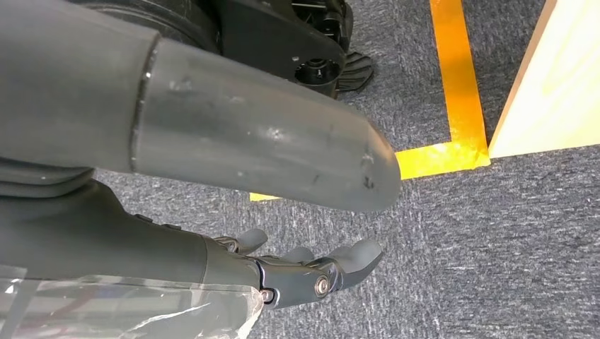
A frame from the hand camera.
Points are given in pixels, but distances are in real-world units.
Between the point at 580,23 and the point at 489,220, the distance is 39.4 cm.
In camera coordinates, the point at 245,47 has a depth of 27.4 cm.
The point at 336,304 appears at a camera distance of 64.0 cm.
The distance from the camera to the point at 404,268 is 59.9 cm.
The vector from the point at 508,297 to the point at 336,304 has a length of 30.3 cm.
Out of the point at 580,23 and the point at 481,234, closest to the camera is the point at 580,23.
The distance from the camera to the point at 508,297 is 51.8 cm.
